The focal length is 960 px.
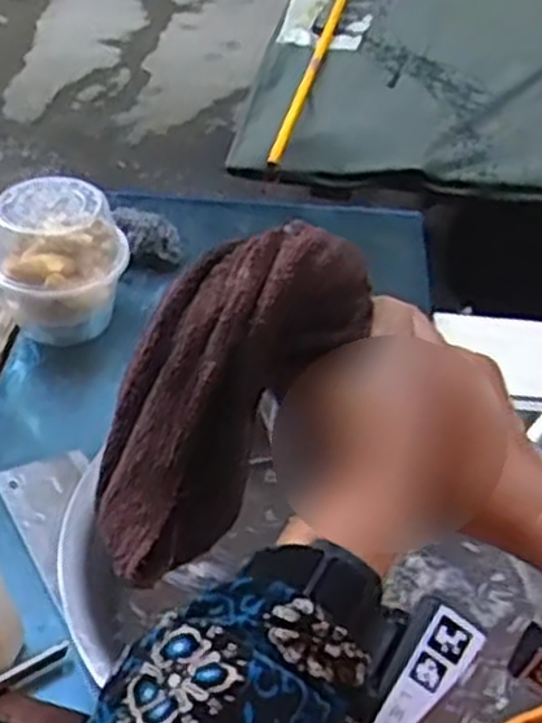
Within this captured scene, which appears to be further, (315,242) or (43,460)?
(43,460)

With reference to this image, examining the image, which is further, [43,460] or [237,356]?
[43,460]

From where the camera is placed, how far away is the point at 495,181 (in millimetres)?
2363

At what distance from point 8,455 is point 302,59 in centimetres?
210.2

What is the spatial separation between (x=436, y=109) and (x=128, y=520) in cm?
224.6

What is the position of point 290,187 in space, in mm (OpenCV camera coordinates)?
(47, -446, 2485)

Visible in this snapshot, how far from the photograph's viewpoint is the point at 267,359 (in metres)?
0.422

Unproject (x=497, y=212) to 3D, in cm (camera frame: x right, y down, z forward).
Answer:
(56.0, -36.9, 242.8)

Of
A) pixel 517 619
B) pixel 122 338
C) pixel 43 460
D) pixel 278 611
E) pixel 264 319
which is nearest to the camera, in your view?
pixel 278 611

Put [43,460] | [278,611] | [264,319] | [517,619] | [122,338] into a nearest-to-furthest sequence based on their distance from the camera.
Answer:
[278,611] < [264,319] < [517,619] < [43,460] < [122,338]

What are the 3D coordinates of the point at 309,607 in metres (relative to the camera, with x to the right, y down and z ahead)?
(0.014, 0.093, 0.359)

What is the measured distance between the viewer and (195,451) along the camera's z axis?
0.414 meters

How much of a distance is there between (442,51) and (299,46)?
0.399m

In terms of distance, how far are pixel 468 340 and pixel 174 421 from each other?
688mm

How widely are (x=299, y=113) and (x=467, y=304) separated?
0.733 metres

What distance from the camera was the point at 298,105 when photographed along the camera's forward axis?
250.9cm

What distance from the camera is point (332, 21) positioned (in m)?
2.805

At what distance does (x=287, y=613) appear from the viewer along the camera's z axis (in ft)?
1.170

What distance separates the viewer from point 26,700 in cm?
66.0

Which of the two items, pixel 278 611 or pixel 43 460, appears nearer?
pixel 278 611

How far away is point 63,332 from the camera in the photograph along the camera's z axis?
3.190 ft

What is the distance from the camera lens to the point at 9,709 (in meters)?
0.659

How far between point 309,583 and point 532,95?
234.6 centimetres
